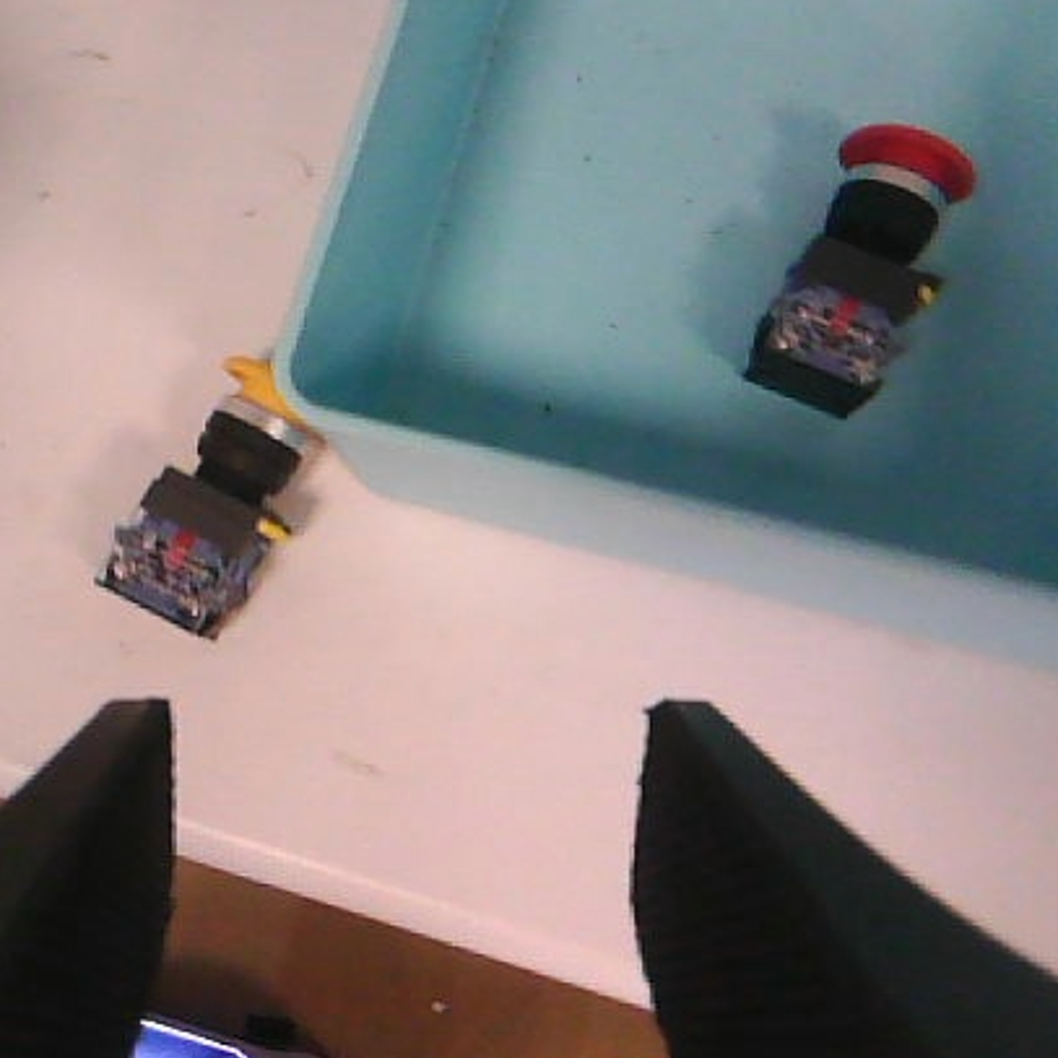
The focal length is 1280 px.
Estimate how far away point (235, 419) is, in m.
0.36
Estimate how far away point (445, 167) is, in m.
0.40
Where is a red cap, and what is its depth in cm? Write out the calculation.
Position in the image: (911, 149)
Edges: (848, 136), (977, 178)
Size in the image = √((977 - 848)² + (178 - 136)²) = 136 px
Physical size ≈ 3.8 cm
Distance = focal length · physical size / size in the image = 1280 · 3.8 / 136 = 35.8 cm
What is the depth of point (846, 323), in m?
0.36
